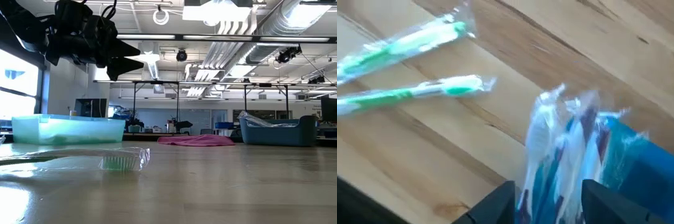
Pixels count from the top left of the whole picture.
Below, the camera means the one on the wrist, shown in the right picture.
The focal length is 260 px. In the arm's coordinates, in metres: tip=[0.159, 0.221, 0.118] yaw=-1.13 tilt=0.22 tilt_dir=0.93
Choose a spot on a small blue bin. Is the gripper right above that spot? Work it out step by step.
Small blue bin: pixel (667, 192)
Spot straight below the gripper: (554, 162)
Error right in the picture ≈ 0.074 m
Error up in the picture ≈ -0.023 m
Picture right, in the arm's axes = (cos(yaw), sin(yaw)) = (cos(-1.13), sin(-1.13)) = (0.427, -0.904)
Picture up, in the arm's axes = (-sin(yaw), cos(yaw)) = (0.904, 0.427)
Move = error right × picture right + error up × picture up = 0.074 × (0.427, -0.904) + (-0.023) × (0.904, 0.427) = (0.011, -0.077) m
New position = tip + move = (0.159, 0.221) + (0.011, -0.077) = (0.170, 0.144) m
Length of the move = √(0.011² + (-0.077)²) = 0.078 m
Lined up (within 0.02 m)? 0.078 ≥ 0.02, so no
